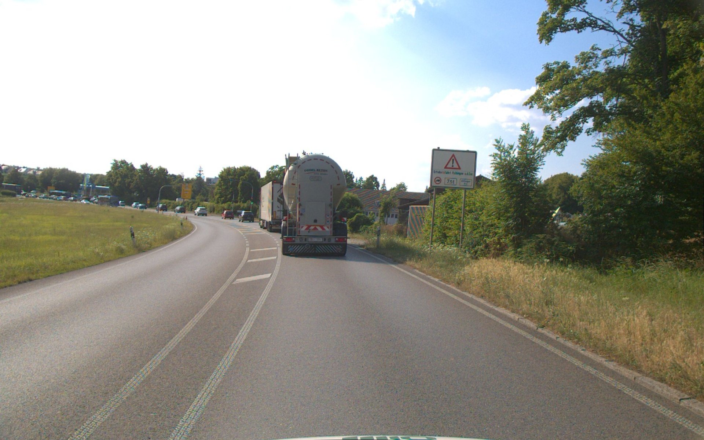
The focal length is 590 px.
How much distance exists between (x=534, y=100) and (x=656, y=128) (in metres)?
10.2

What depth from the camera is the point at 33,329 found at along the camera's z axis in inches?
317

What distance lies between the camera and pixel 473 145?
20362 millimetres

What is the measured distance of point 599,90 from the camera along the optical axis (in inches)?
986

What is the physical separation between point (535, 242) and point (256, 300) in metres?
11.1

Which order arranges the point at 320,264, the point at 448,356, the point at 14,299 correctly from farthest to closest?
the point at 320,264, the point at 14,299, the point at 448,356

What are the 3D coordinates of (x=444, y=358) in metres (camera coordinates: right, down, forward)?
(0.97, 1.50, 6.58)

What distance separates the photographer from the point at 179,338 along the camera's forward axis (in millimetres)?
7340

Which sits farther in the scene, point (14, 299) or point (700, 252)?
point (700, 252)

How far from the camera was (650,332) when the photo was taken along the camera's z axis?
6582mm

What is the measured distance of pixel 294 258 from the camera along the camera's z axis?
21692 mm

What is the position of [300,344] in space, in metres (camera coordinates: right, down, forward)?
(-0.69, 1.47, 7.15)

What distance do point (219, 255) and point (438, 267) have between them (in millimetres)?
9640

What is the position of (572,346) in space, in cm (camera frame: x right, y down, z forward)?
(262, 152, 725)

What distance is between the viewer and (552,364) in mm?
6242

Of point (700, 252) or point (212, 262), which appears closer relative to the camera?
point (700, 252)

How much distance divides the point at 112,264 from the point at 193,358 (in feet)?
43.9

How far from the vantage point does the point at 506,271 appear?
40.0 feet

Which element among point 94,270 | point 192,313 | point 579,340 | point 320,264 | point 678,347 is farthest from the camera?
point 320,264

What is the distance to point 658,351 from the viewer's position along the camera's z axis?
611 cm

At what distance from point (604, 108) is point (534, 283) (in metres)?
17.0

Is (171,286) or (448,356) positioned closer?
(448,356)

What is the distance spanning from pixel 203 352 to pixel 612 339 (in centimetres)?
473
